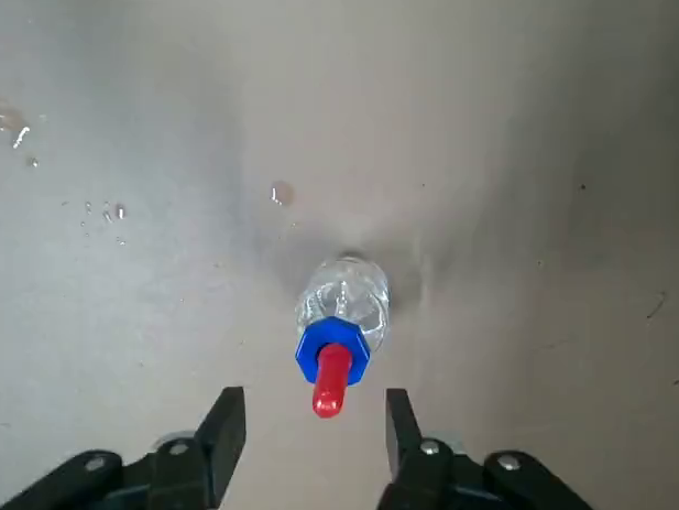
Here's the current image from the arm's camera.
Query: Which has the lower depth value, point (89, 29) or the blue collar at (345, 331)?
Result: The blue collar at (345, 331)
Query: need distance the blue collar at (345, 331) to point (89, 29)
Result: 10.7 inches
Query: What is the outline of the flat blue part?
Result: A polygon with straight sides
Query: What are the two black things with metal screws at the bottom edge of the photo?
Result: They are the fingers of a gripper.
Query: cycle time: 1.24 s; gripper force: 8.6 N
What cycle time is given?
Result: The cycle time given is 1.24 s.
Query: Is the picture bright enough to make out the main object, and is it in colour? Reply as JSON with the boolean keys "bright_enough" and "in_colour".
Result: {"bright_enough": true, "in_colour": true}
